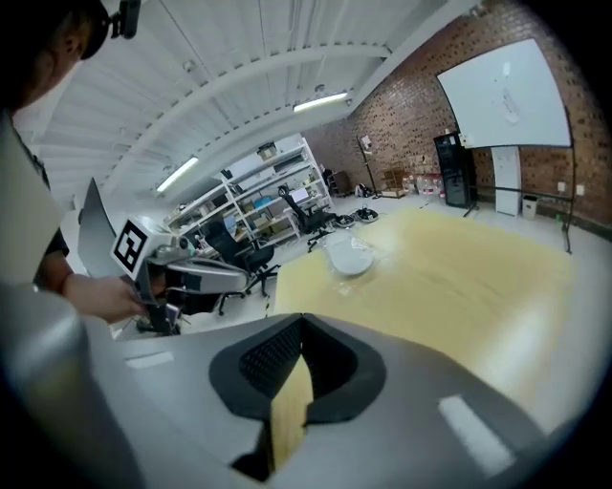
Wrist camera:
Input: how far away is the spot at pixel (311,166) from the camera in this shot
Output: about 306.3 centimeters
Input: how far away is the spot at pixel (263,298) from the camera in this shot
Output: about 173.7 centimeters
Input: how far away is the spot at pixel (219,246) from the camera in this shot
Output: about 155.9 centimeters
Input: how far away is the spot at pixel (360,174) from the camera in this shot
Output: about 424.2 centimeters
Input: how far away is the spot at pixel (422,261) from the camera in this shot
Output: about 27.4 centimeters
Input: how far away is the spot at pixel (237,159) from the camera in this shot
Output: about 319.8 centimeters
